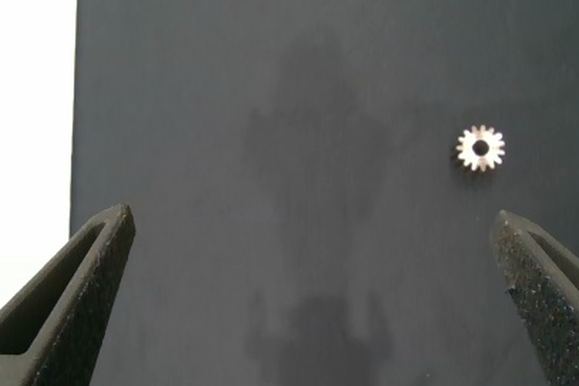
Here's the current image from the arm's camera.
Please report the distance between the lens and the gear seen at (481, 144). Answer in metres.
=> 0.416 m.
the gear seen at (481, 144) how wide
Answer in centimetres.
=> 3.8 cm.
